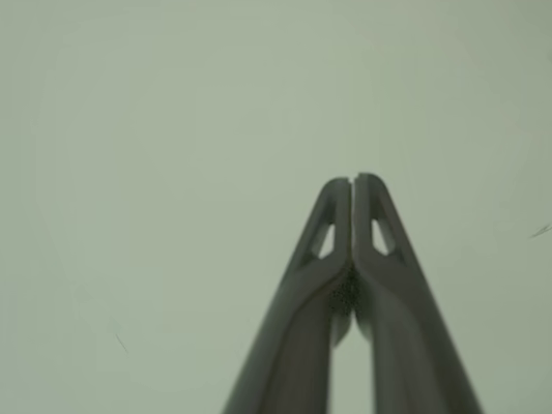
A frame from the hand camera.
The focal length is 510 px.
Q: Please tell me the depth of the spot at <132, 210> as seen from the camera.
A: 49.5 centimeters
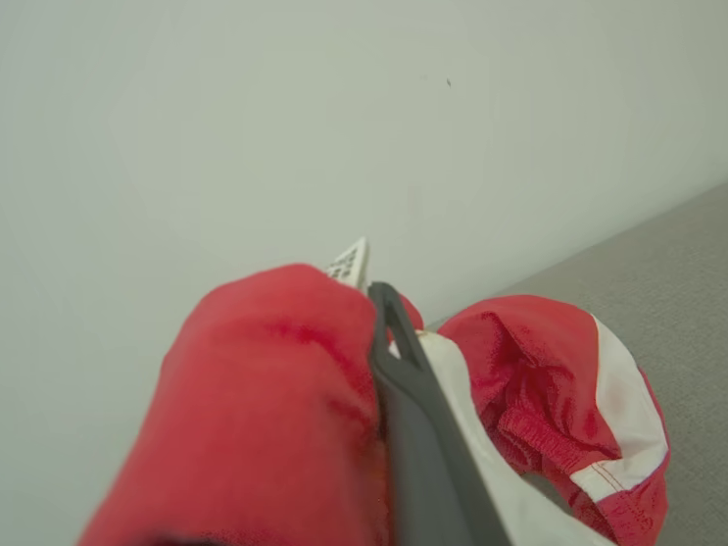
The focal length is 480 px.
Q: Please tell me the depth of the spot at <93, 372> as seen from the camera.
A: 55.6 centimeters
